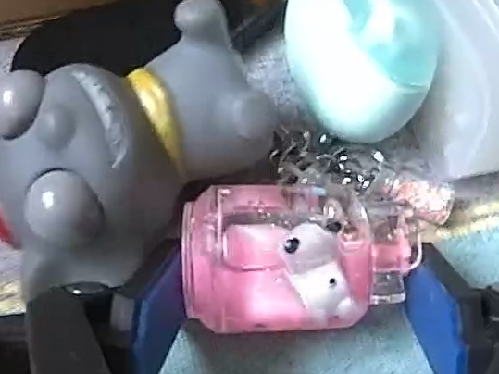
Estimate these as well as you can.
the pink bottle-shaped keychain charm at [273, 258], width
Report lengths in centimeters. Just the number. 2.9
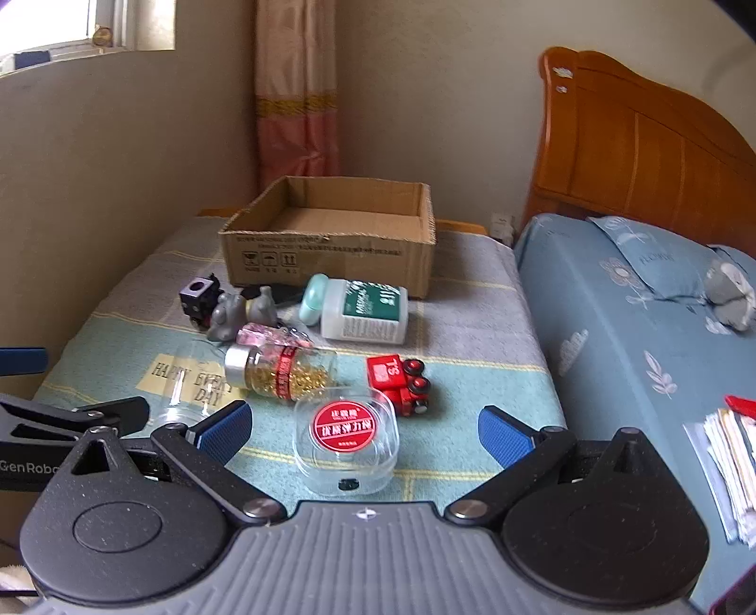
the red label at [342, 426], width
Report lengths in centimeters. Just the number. 4.4
